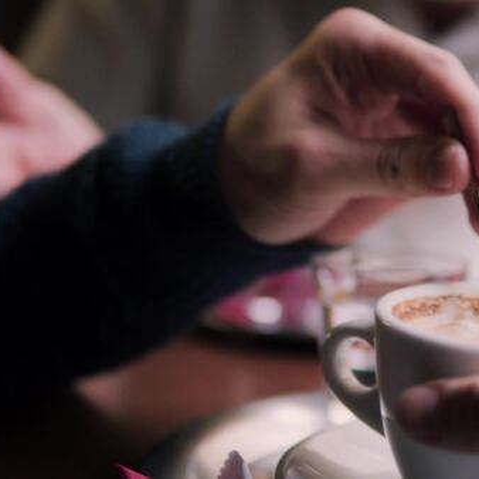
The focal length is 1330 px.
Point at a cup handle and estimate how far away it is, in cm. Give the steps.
Pixel: (346, 377)
Edge pixels: (339, 325), (374, 430)
Size in pixels = √((374 - 339)² + (430 - 325)²) = 111 px
True size ≈ 3.8 cm
Distance = focal length × true size / size in pixels = 1330 × 3.8 / 111 = 45.5 cm
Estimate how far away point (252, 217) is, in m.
0.550
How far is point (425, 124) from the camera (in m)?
0.549
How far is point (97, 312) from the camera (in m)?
0.581
